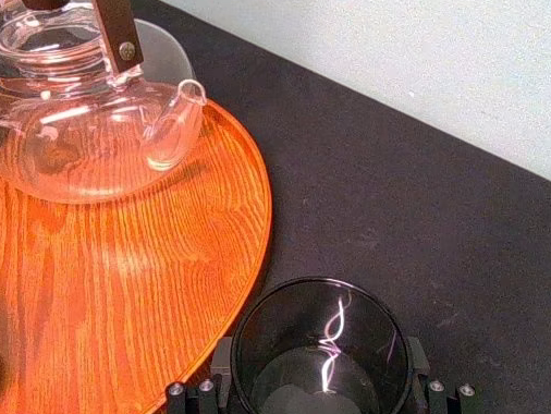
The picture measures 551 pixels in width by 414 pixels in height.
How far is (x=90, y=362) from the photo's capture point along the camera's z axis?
0.698 feet

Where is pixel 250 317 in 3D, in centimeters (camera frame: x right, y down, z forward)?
(-1.0, 4.6, 17.7)

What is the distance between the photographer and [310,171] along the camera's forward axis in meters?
0.314

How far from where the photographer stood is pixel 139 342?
21.9 centimetres

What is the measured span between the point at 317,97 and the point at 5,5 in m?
0.231

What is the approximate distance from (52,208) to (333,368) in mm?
212

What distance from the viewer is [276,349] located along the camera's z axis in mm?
193

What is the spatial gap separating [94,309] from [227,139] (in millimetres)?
159

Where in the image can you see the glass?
(320,330)

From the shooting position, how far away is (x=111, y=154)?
258 mm

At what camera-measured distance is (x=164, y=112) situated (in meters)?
0.243

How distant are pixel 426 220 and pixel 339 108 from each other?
141 millimetres

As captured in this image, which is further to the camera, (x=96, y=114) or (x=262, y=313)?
(x=96, y=114)

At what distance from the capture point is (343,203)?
29.0 cm

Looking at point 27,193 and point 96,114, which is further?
point 27,193

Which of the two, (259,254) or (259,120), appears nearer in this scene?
(259,254)

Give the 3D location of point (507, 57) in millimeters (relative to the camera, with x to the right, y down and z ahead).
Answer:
(158, -102, 284)

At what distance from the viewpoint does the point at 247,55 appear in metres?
0.446
